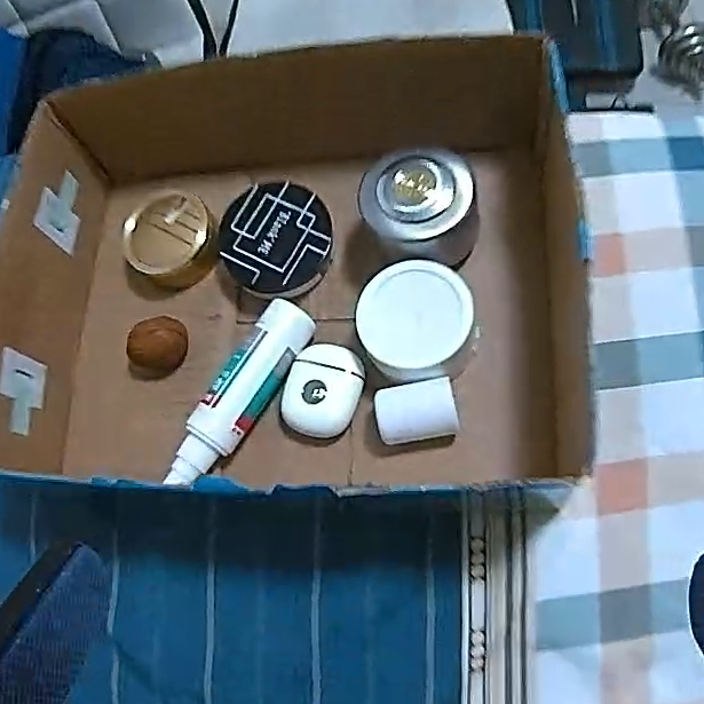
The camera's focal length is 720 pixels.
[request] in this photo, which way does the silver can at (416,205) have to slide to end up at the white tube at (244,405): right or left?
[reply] left
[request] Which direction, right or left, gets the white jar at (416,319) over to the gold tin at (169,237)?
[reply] left
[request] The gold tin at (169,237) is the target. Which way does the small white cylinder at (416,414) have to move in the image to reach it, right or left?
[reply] left
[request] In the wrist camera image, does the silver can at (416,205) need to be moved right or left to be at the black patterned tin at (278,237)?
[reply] left
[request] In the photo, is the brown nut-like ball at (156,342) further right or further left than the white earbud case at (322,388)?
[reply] left
